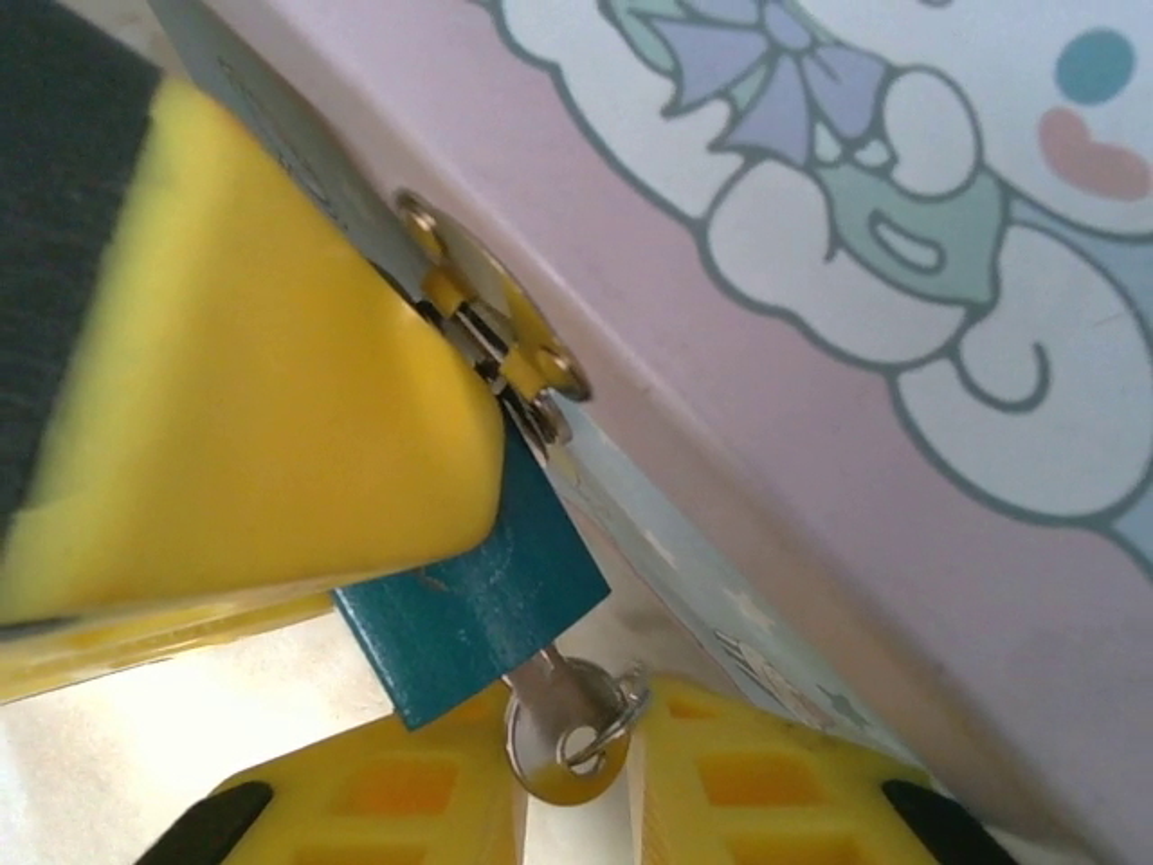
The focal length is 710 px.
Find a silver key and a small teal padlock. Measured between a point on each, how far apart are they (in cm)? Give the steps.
Silver key: pixel (568, 730), depth ≈ 7.2 cm
Small teal padlock: pixel (478, 604), depth ≈ 6.7 cm
Difference across the image ≈ 1.7 cm
Depth difference = 7.2 - 6.7 = 0.5 cm
Total distance = √(difference across the image² + depth difference²) = √(1.7² + 0.5²) = 1.8 cm
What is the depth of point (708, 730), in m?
0.07
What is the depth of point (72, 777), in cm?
12.6
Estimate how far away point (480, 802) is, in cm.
6.1
